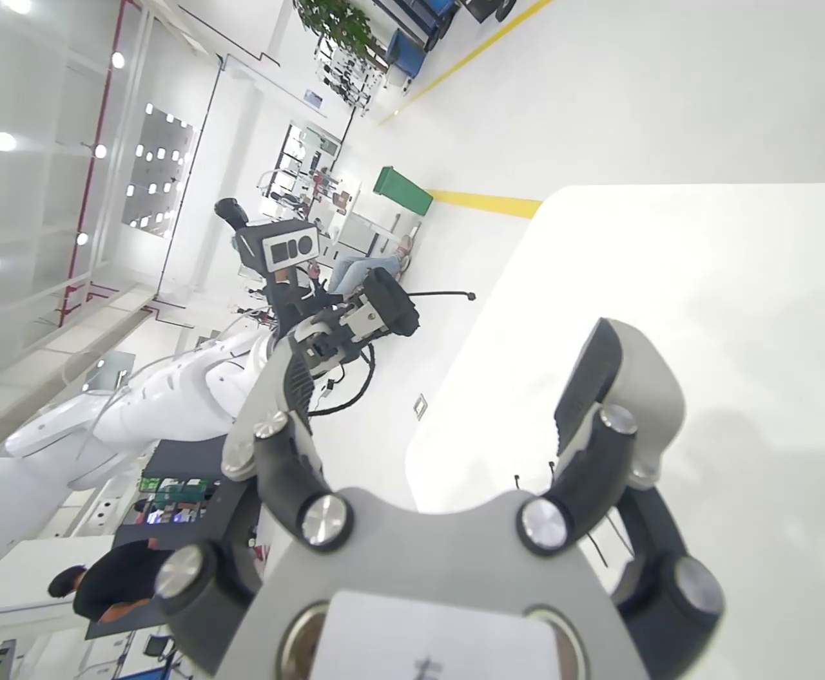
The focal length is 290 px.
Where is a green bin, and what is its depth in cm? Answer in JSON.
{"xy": [390, 185], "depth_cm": 241.1}
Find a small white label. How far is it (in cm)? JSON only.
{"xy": [374, 636], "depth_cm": 4.5}
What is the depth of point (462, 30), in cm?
341.5
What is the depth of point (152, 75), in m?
5.770
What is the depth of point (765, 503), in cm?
20.6
